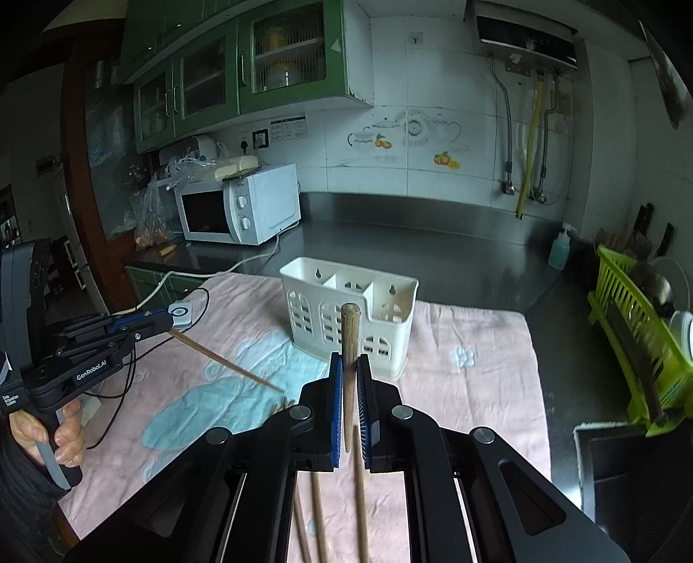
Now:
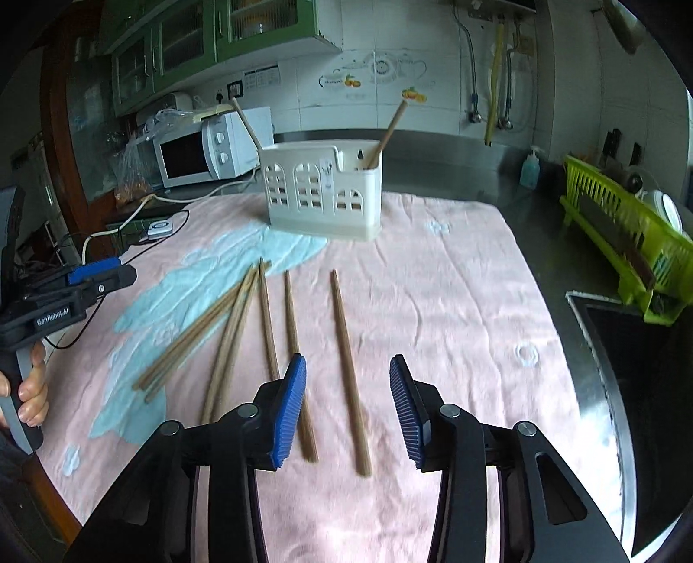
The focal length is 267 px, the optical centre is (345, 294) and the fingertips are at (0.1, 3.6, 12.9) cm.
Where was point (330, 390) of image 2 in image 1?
[346, 547]
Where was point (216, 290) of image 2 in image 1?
[243, 427]
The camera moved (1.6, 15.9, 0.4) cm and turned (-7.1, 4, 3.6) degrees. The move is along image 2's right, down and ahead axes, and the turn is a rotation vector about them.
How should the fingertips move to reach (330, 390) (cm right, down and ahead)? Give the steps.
Match in image 1: (346, 547)
Lens distortion: too large to triangulate
Depth by eye ~ 21.3 cm
Right of the camera ~ -1.3 cm
Down from the camera ~ 8.0 cm
Offset = (right, down, depth) - fingertips = (-1.3, 8.0, 21.3) - (0.1, 3.6, 12.9) = (-1.4, 4.4, 8.4) cm
If I closed now, would that point be between the fingertips? no
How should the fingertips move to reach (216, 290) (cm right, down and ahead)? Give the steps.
Match in image 1: (243, 427)
Lens distortion: too large to triangulate
Depth by eye ~ 32.3 cm
Right of the camera ~ -17.0 cm
Down from the camera ~ -0.5 cm
Offset = (right, down, depth) - fingertips = (-17.0, -0.5, 32.3) - (0.1, 3.6, 12.9) = (-17.1, -4.1, 19.4) cm
If I closed now, would that point be between the fingertips? no
